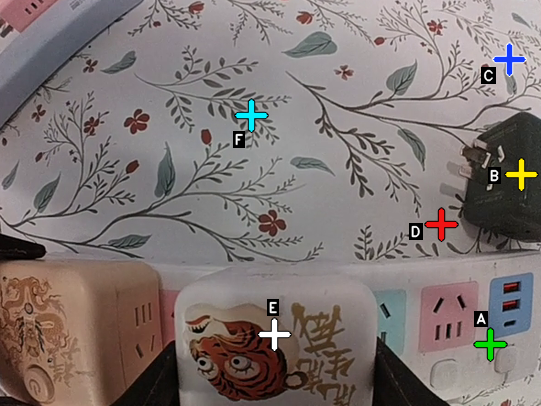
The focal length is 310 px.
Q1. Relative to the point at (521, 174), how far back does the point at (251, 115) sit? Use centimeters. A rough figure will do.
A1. by 6cm

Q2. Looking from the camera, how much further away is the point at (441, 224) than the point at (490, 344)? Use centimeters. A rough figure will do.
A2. The point at (441, 224) is 4cm farther back.

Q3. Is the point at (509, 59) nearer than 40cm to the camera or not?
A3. yes

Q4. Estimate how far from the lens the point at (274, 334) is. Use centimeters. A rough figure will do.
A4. The depth is 8cm.

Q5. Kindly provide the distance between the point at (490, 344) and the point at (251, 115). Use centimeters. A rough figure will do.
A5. It's about 18cm.

